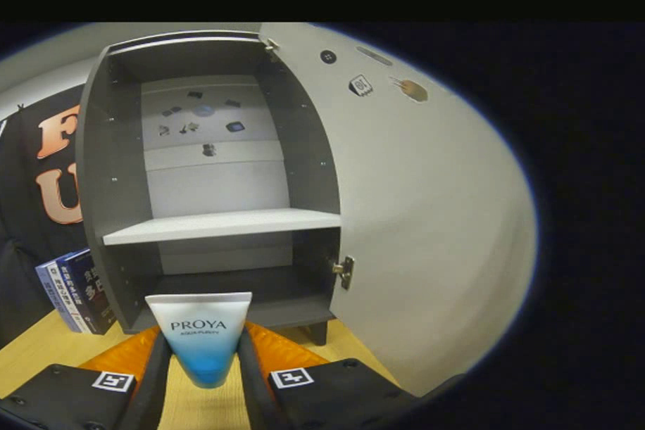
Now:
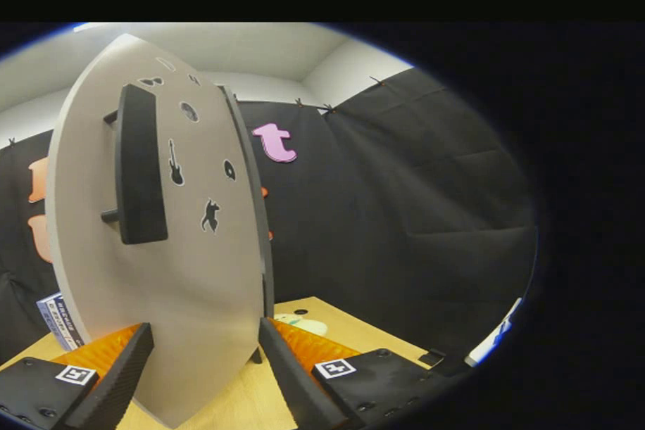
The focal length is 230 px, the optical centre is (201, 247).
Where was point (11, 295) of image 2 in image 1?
[17, 265]
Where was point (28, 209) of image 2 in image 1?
[37, 166]
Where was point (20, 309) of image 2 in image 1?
[26, 280]
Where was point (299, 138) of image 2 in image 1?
hidden
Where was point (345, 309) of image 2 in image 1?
hidden
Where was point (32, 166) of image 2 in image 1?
[42, 124]
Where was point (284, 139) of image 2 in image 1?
hidden
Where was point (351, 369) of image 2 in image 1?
on the gripper
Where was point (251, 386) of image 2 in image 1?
hidden
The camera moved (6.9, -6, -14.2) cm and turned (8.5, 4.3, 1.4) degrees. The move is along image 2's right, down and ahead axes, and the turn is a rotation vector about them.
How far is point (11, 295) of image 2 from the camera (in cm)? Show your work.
In image 1: (17, 265)
Lens distortion: too large to triangulate
Estimated depth ≈ 90.5 cm
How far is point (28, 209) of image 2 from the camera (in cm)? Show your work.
In image 1: (37, 166)
Lens distortion: too large to triangulate
Estimated depth ≈ 96.0 cm
